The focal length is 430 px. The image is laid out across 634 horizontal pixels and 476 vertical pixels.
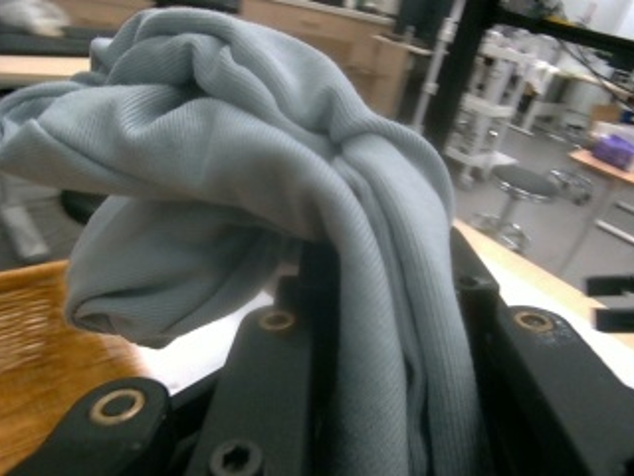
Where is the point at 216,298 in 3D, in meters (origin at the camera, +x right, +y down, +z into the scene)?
(-0.030, 0.018, 0.131)

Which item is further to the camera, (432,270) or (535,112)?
(535,112)

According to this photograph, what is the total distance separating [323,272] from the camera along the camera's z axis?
0.088m

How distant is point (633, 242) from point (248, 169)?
3.203m

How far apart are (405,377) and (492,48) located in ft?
9.566

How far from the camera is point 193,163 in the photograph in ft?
0.302

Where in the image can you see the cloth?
(314, 199)

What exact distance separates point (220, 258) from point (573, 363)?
0.091 meters

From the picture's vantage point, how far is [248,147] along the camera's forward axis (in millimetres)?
87

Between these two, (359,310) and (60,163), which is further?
(60,163)

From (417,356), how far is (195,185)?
5.7cm

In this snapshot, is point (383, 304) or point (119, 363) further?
point (119, 363)

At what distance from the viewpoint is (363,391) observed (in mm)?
70

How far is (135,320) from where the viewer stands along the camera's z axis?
0.126 metres

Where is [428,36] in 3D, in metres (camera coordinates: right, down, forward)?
(0.734, -1.316, 2.780)

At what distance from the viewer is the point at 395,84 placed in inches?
125.93

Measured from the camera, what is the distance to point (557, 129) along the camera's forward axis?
4.659m

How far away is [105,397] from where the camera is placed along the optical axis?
64 millimetres
